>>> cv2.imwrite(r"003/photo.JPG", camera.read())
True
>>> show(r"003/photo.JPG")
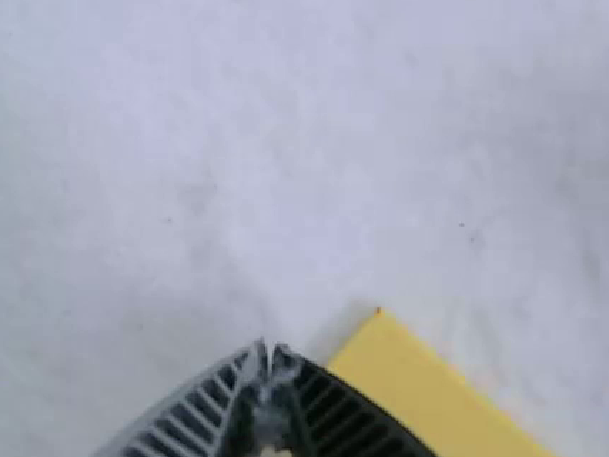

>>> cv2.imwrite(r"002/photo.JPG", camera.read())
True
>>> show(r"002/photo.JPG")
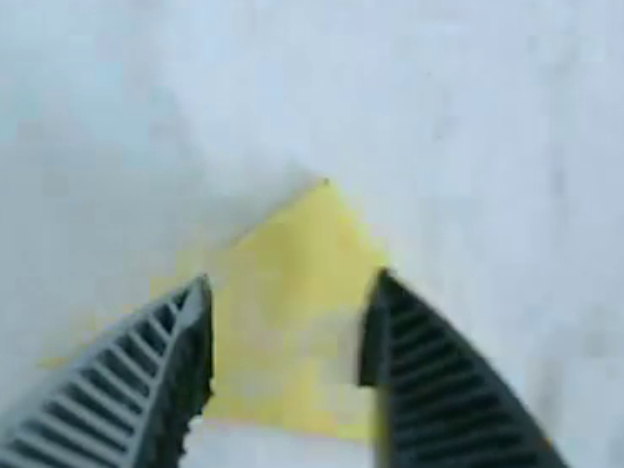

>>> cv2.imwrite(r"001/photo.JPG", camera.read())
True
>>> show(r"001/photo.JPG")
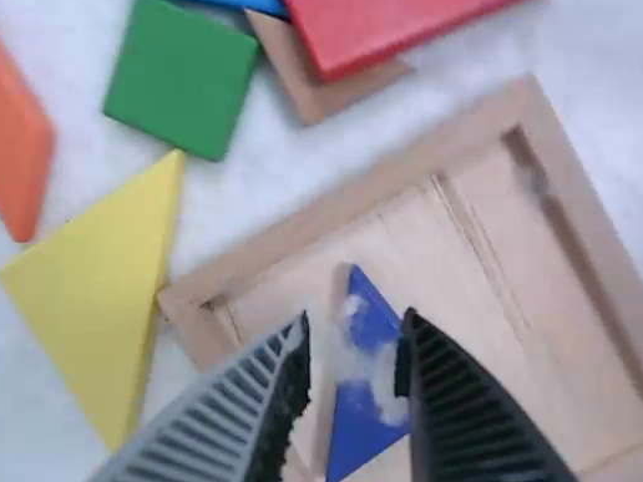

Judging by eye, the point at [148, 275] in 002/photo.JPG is 0.152 meters from the camera.
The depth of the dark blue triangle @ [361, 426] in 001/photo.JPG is 0.167 meters.
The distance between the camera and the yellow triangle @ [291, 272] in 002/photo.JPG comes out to 0.147 meters.
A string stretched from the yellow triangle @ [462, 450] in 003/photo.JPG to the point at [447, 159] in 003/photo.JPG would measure 0.063 meters.
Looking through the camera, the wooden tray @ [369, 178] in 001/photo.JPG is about 0.153 meters away.
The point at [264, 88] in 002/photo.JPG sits 0.149 meters from the camera.
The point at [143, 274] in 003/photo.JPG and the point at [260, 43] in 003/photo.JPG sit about 0.063 meters from each other.
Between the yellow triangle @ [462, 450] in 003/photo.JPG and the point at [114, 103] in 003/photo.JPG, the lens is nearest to the yellow triangle @ [462, 450] in 003/photo.JPG.
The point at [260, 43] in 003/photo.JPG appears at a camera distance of 0.159 meters.
